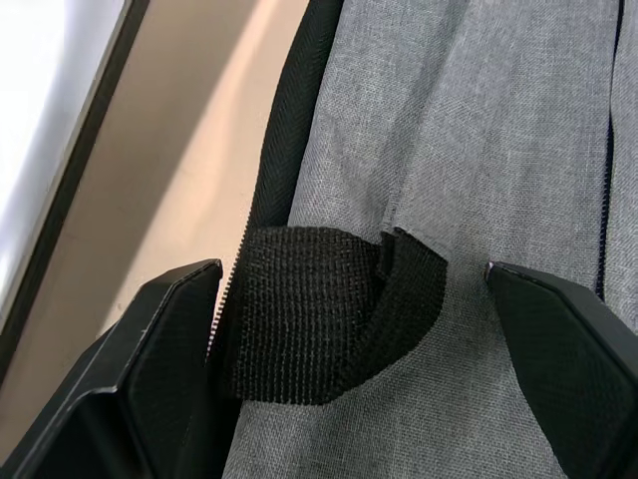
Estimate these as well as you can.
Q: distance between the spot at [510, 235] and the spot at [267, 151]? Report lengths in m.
Roughly 0.071 metres.
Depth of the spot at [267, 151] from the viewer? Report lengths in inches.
Maybe 4.4 inches.
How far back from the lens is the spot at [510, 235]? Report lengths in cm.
The spot at [510, 235] sits about 10.5 centimetres away.
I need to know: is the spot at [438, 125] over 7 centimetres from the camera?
yes
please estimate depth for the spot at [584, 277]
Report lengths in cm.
It's about 10.1 centimetres away.
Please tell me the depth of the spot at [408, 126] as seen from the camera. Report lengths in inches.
Approximately 4.4 inches.
